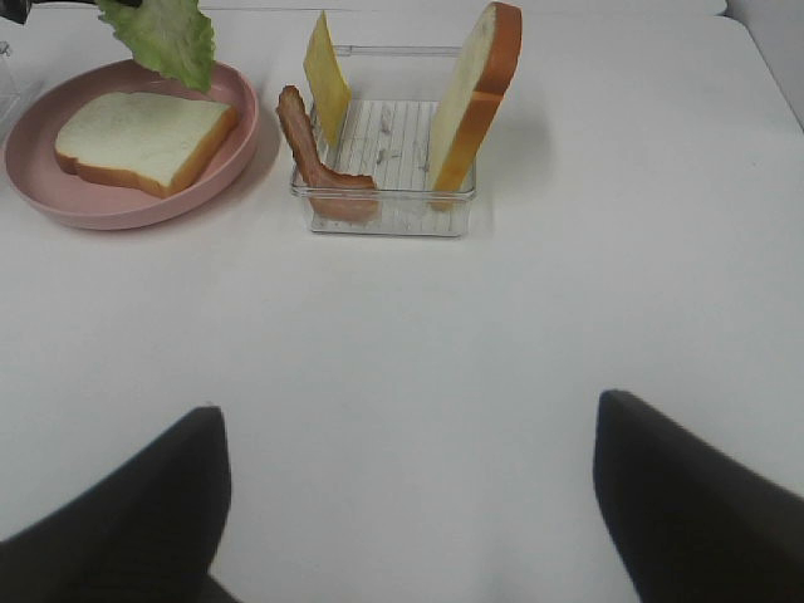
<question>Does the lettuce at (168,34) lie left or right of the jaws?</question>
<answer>It's left for the lettuce at (168,34).</answer>
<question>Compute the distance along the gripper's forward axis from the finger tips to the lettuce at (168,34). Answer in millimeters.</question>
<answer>408 mm forward.</answer>
